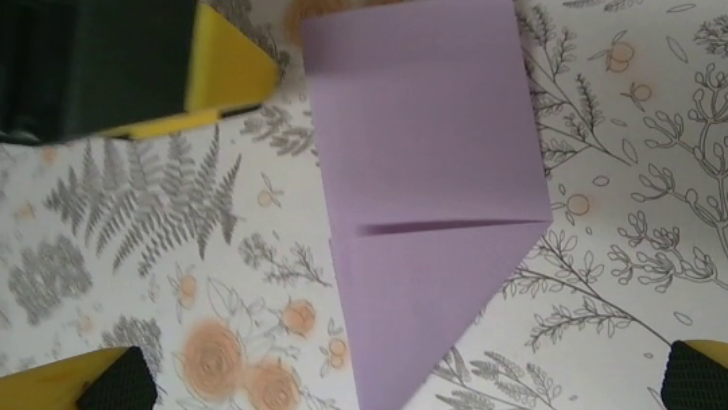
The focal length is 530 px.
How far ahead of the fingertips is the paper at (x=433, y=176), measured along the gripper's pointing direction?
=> Roughly 15.7 cm
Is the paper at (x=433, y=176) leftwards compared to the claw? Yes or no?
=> No
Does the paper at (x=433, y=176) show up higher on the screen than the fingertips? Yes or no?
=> Yes
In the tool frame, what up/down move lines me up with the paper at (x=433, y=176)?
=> Down 3.8 cm
